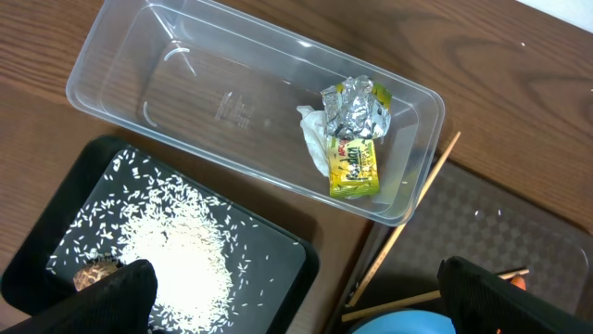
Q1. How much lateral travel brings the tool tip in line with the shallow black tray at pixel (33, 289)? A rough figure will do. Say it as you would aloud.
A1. Left twenty-eight centimetres

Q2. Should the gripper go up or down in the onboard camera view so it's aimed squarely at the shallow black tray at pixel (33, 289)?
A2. Down

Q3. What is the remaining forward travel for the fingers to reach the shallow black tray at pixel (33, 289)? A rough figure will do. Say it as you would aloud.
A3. Fifteen centimetres

